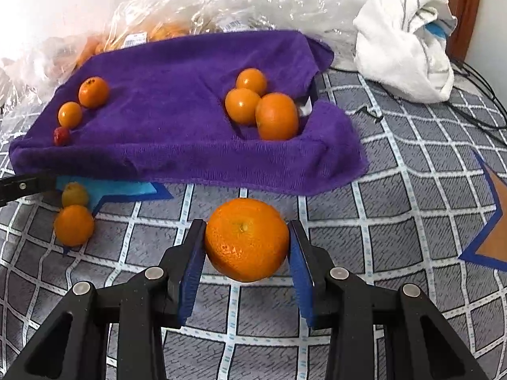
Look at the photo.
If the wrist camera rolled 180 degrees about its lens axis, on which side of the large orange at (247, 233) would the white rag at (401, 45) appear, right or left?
left
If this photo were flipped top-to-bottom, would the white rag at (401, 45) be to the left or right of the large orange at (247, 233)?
right
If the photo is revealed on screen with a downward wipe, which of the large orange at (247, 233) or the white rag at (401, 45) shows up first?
the white rag
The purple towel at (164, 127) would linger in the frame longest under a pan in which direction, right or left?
left
